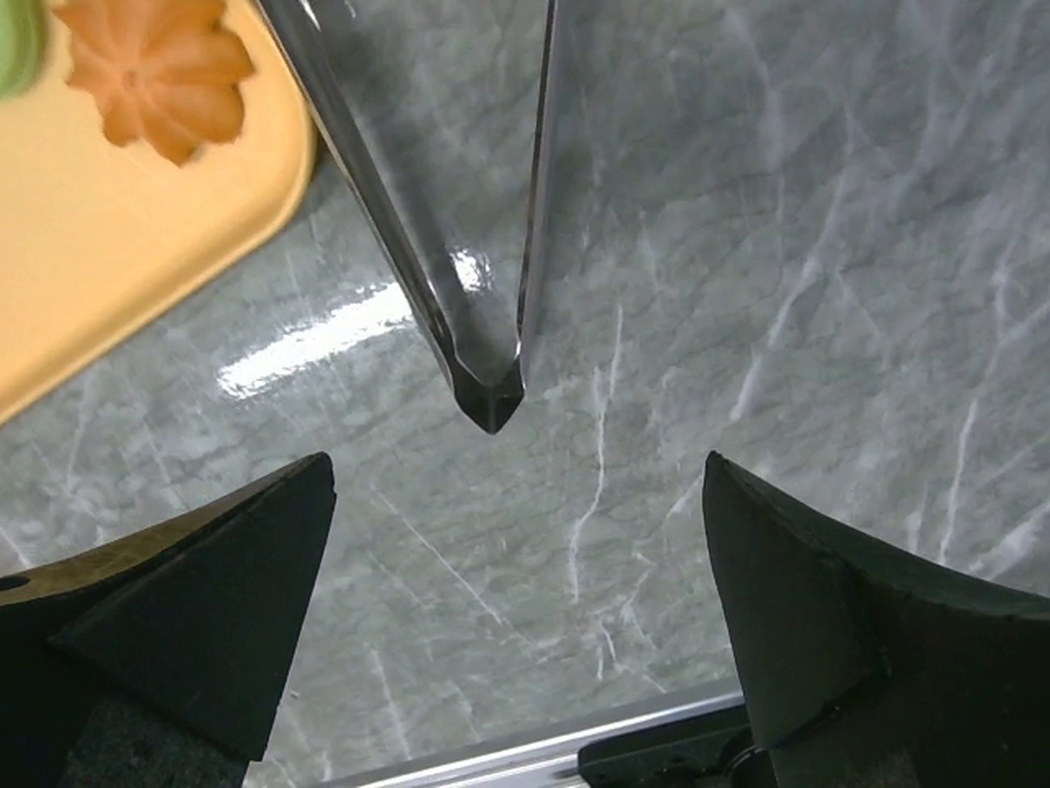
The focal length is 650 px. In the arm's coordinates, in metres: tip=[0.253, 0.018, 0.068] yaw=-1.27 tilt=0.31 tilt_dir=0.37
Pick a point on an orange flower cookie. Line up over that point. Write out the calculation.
Orange flower cookie: pixel (166, 74)
Where the gripper would land: (525, 348)
Offset right in the picture ≈ -0.083 m
Offset up in the picture ≈ 0.078 m
Picture right, in the arm's axes = (cos(yaw), sin(yaw)) = (cos(-1.27), sin(-1.27)) = (0.296, -0.955)
Picture up, in the arm's axes = (-sin(yaw), cos(yaw)) = (0.955, 0.296)
Move = offset right × picture right + offset up × picture up = -0.083 × (0.296, -0.955) + 0.078 × (0.955, 0.296) = (0.050, 0.102) m
Goal = tip + move = (0.253, 0.018) + (0.050, 0.102) = (0.303, 0.120) m
Distance to move = √(0.050² + 0.102²) = 0.114 m
Already lined up (within 0.02 m)? 0.114 ≥ 0.02, so no
